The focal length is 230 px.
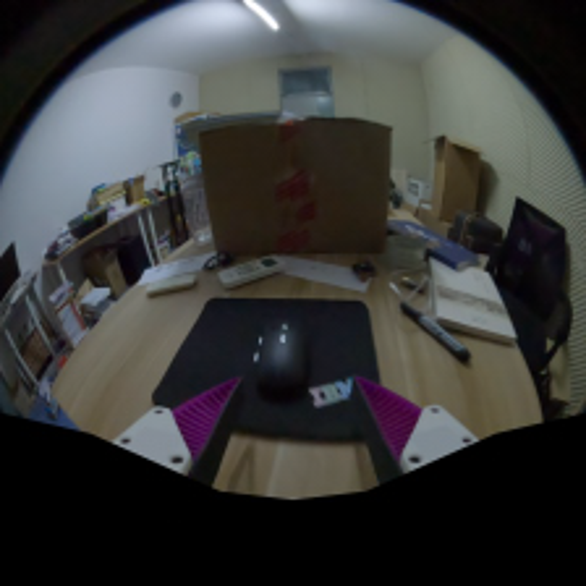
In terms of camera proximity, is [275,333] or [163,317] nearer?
[275,333]

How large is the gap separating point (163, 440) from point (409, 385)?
0.25 m

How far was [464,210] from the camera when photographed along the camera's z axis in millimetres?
1362

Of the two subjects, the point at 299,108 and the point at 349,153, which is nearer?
the point at 349,153

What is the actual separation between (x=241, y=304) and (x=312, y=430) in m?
0.23

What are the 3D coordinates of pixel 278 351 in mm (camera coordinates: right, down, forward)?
(-16, 65, 243)

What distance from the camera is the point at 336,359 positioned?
0.27 m

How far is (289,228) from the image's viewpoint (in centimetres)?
50.3

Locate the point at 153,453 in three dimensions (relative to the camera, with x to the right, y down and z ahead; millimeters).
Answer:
(-54, 62, 57)

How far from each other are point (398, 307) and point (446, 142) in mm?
1901

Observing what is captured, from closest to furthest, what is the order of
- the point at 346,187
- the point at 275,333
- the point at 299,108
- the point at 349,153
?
the point at 275,333 → the point at 349,153 → the point at 346,187 → the point at 299,108

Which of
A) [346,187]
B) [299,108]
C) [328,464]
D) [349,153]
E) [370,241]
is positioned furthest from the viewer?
[299,108]

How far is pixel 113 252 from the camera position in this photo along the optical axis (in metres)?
1.61

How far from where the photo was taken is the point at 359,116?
2.58 meters

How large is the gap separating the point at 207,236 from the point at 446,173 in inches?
75.55

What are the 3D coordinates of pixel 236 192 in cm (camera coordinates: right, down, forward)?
(-12.4, -22.0, 45.9)

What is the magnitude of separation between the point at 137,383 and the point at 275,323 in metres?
0.21

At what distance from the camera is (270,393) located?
0.752 feet

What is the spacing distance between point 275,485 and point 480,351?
0.32 m

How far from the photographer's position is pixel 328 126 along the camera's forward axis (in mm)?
368

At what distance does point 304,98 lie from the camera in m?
2.58

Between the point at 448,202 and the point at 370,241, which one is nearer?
the point at 370,241

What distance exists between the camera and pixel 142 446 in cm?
5.9
